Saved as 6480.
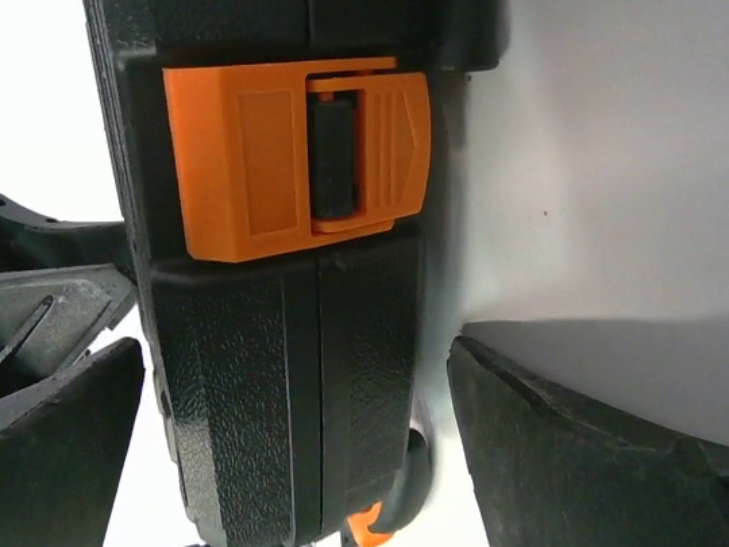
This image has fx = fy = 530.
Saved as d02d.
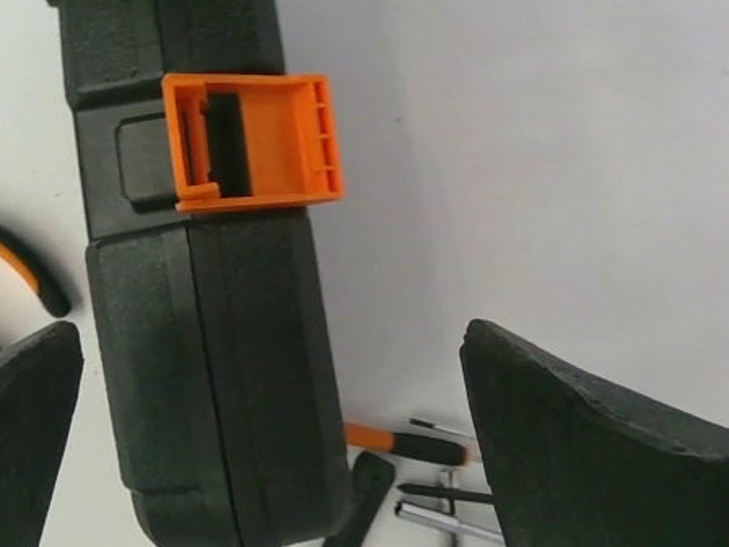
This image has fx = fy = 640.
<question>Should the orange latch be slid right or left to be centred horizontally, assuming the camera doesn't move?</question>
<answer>Right</answer>
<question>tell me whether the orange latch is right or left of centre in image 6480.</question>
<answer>Left</answer>
